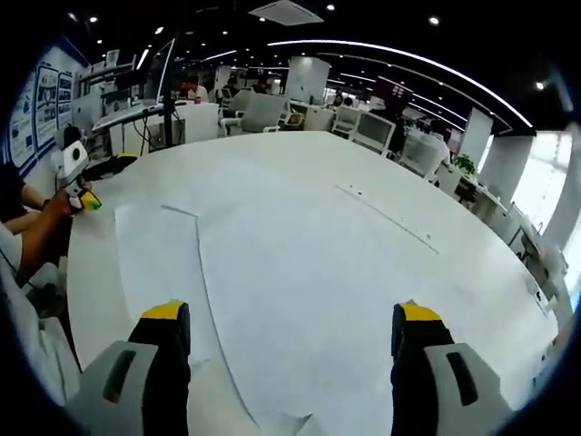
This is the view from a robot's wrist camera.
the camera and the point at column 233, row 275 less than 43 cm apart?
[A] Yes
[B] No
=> A
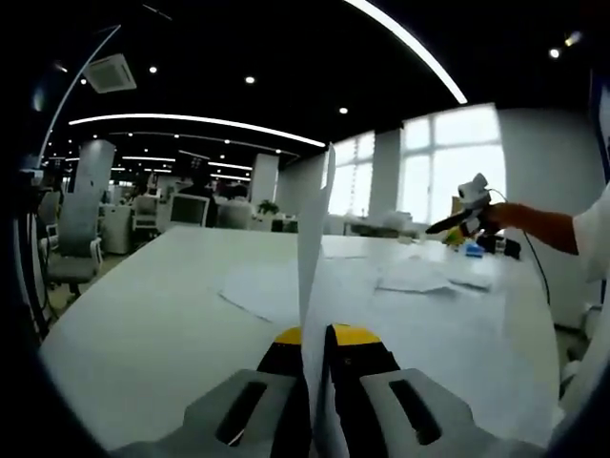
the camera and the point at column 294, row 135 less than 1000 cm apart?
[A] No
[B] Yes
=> B
